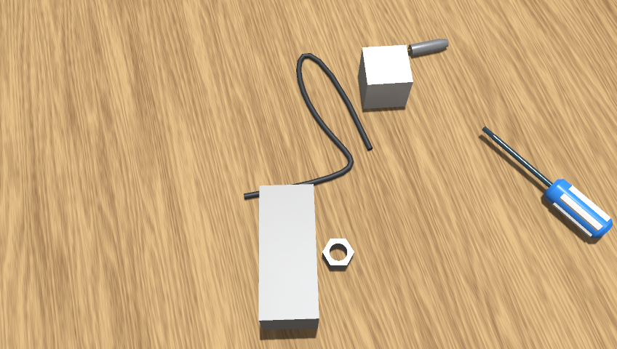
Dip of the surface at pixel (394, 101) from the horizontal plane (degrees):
90
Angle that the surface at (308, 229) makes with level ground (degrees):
0
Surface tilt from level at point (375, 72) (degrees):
0
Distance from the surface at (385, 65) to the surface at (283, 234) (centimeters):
15.6
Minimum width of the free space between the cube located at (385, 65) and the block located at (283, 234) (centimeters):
9.3
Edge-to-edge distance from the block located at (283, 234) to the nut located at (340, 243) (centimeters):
0.5
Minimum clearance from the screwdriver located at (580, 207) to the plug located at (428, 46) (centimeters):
8.2
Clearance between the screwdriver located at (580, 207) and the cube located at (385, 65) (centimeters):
6.2
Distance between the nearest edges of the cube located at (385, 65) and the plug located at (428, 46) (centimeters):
1.2
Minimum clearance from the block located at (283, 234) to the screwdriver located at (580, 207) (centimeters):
14.3
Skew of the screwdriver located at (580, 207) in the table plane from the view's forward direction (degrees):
42
